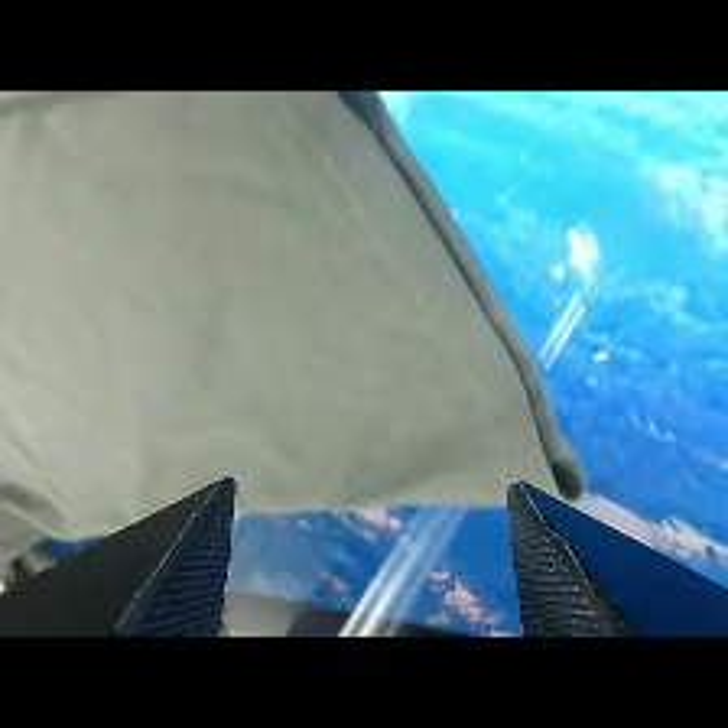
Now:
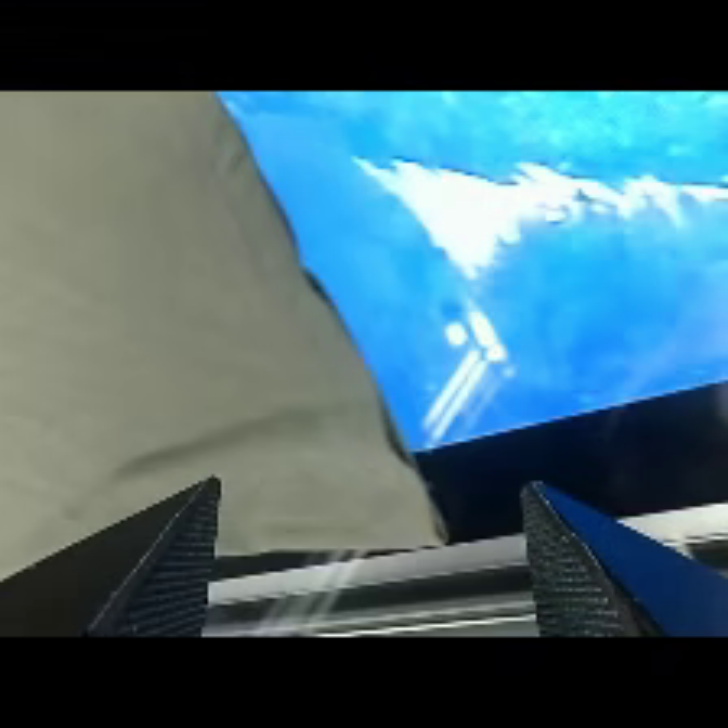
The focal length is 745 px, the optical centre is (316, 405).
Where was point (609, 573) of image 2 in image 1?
on the gripper
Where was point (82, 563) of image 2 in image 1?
on the gripper
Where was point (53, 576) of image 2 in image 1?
on the gripper
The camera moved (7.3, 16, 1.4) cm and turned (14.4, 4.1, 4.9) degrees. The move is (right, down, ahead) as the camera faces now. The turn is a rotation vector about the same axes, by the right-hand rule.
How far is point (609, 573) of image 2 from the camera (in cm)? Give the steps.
Same point in image 1: it moves with the camera, so can't triangulate
Estimated depth ≈ 13.5 cm
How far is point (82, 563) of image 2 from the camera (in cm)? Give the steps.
Same point in image 1: it moves with the camera, so can't triangulate
Estimated depth ≈ 12.6 cm
